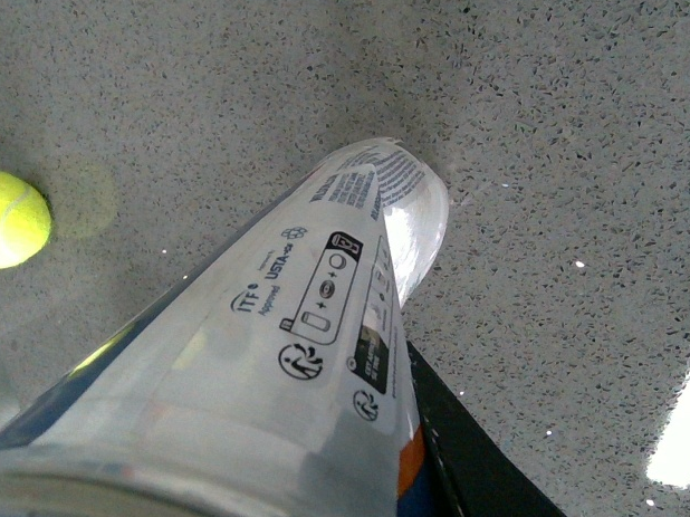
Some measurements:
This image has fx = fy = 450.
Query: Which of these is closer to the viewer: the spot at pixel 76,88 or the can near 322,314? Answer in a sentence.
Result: Comparing the spot at pixel 76,88 and the can near 322,314, the smaller distance from the camera belongs to the can near 322,314.
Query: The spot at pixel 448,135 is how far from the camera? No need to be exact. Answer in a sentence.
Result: The depth at the spot at pixel 448,135 is 219 mm.
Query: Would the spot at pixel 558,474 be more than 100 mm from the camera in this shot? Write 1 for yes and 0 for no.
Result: 1
